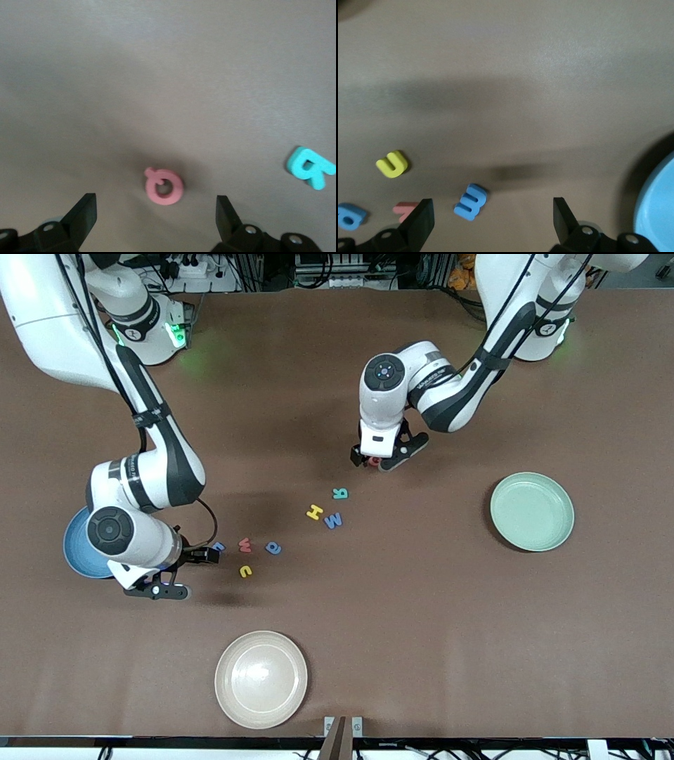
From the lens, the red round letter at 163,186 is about 7.4 inches away.
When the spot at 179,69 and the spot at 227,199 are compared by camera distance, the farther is the spot at 179,69.
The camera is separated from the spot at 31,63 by 6.9 inches.
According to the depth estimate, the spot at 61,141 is 7.3 inches from the camera.
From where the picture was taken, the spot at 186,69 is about 6.6 inches away.
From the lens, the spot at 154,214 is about 7.6 inches away.
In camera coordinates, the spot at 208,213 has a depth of 7.4 inches.
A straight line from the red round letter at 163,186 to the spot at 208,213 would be 1.9 inches long.
